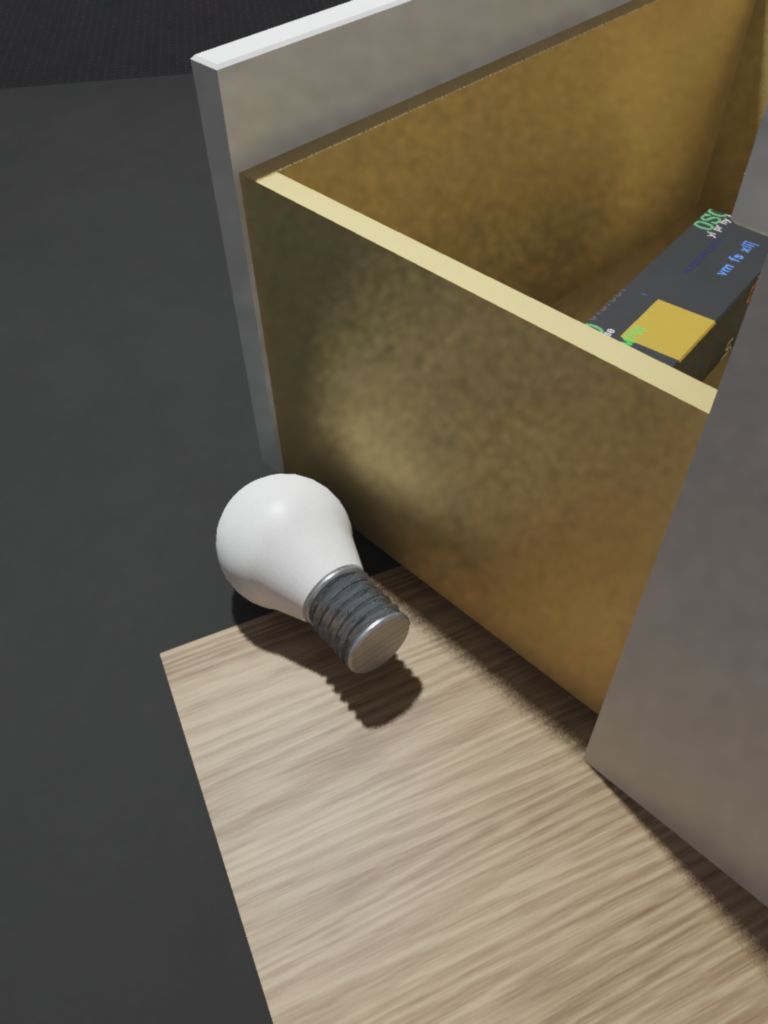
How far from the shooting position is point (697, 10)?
368 millimetres

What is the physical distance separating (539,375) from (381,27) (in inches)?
5.32

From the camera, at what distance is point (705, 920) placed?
0.232 metres

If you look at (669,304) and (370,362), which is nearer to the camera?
(370,362)

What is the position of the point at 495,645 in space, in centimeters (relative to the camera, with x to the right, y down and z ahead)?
(4.0, 4.8, 29.3)

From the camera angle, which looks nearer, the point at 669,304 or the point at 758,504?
the point at 758,504

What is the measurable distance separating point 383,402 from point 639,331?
0.135 metres

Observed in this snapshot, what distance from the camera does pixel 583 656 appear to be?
25.5 cm

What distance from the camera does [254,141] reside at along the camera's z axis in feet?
0.801

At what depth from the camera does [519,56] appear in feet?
0.995

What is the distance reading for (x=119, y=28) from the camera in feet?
8.055

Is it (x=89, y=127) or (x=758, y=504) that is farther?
(x=89, y=127)

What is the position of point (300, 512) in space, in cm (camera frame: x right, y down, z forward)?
(-2.8, 0.0, 27.5)

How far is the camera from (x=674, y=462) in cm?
18.5

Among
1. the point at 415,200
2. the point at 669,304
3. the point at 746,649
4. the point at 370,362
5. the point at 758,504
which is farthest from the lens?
the point at 669,304

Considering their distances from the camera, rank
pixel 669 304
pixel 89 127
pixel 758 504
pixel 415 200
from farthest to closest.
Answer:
pixel 89 127 → pixel 669 304 → pixel 415 200 → pixel 758 504

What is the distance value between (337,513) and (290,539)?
0.071 ft

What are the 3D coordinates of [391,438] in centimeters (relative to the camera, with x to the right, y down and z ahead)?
(0.2, -2.4, 26.6)

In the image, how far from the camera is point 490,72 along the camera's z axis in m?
0.294

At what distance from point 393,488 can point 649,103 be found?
0.237 m

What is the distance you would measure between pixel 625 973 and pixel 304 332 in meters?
0.210

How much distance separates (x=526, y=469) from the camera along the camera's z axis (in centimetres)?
22.4

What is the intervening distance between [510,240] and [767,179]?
23.1cm
